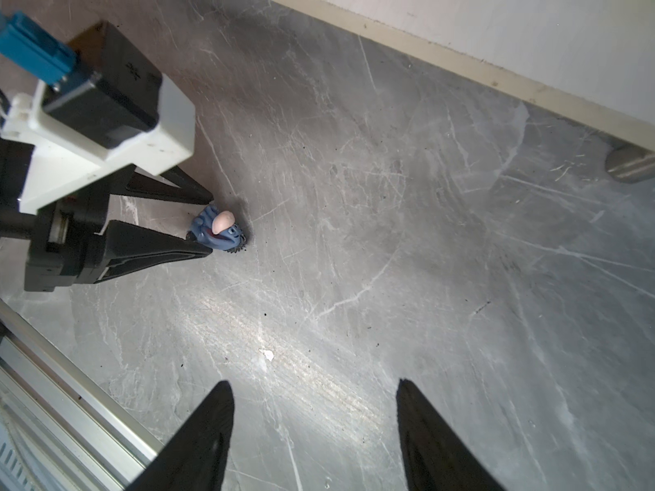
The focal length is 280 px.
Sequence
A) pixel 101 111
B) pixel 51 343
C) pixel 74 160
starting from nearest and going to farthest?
pixel 101 111 < pixel 74 160 < pixel 51 343

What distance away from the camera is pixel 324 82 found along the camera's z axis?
0.766 feet

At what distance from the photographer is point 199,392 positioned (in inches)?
9.67

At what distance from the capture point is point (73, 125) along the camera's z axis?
0.327ft

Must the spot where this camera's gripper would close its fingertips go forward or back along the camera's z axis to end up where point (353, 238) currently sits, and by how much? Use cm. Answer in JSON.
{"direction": "forward", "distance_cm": 13.0}

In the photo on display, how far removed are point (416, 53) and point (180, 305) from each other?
10.39 inches

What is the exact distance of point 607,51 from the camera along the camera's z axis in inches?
5.58

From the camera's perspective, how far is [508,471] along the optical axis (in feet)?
0.67

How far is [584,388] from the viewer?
19.7cm

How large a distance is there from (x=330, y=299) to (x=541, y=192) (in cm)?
17.1

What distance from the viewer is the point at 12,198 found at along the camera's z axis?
0.13 metres

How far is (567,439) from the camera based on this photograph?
0.20m

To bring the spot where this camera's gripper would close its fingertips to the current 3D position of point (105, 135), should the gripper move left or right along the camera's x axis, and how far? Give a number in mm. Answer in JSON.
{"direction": "left", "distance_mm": 84}

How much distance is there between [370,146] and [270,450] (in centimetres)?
25.1

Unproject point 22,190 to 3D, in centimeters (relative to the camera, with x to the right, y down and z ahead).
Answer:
(-15.8, -2.7, 13.4)

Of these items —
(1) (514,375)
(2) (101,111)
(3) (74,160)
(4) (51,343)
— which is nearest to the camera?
(2) (101,111)

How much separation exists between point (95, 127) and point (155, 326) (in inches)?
8.06

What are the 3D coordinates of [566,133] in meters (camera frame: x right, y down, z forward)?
(0.169, -0.075, 0.202)

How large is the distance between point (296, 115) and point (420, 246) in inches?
5.80

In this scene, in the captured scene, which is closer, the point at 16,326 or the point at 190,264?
the point at 190,264

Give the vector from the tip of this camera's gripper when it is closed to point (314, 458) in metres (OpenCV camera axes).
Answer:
(-0.005, 0.113, 0.131)

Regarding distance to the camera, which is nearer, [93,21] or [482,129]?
[482,129]

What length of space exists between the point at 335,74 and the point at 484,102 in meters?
0.12

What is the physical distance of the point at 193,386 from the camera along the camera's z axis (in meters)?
0.25

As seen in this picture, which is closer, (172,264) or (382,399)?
(382,399)

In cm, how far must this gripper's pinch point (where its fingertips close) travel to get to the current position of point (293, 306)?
13.9

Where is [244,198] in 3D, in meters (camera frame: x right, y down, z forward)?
(-0.076, -0.040, 0.243)
